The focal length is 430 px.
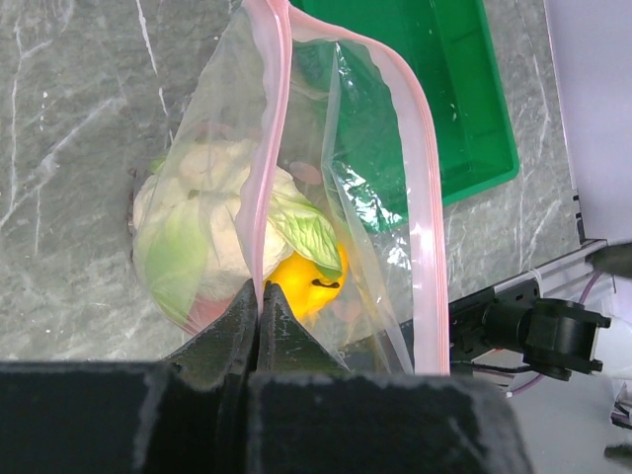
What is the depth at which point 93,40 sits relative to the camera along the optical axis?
37.7cm

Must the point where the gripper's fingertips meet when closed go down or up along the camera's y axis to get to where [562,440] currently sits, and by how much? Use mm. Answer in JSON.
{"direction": "down", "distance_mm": 303}

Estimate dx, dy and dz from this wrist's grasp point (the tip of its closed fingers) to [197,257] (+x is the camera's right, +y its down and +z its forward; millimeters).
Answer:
(-48, -7, 86)

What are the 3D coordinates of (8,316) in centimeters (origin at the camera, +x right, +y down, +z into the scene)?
(-26.5, 6.9, 34.5)

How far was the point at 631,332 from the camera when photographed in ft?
1.503

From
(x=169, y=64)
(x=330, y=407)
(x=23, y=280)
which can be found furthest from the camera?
(x=169, y=64)

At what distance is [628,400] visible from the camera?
761 mm

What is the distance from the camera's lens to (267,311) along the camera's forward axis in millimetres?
111

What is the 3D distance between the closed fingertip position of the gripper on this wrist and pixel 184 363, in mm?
72

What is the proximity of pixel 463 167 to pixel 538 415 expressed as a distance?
0.397m

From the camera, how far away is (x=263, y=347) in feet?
0.294

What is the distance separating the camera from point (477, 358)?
608 millimetres

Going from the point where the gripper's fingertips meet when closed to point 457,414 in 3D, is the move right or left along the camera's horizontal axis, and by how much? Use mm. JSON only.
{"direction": "right", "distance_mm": 29}

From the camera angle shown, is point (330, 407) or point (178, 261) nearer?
point (330, 407)

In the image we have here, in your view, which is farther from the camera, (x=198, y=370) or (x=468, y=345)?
(x=468, y=345)

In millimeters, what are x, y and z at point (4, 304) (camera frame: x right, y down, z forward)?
(-268, 58, 343)

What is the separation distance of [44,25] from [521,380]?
732 mm

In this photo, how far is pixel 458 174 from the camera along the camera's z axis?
587 millimetres

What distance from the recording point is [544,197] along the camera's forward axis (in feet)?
2.215

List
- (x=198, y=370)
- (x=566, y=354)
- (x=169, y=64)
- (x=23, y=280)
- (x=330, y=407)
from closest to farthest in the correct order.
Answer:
(x=330, y=407), (x=198, y=370), (x=23, y=280), (x=169, y=64), (x=566, y=354)

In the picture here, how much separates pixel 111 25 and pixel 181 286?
29.5 centimetres

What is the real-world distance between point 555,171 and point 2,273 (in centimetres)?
73.7

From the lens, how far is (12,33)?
34.6 cm

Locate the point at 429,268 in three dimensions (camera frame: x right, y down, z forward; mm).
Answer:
(48, 13, 186)

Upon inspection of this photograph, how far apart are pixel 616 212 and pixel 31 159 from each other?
81.8 cm

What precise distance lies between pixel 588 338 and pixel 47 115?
1.912 feet

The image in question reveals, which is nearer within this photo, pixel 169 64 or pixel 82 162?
pixel 82 162
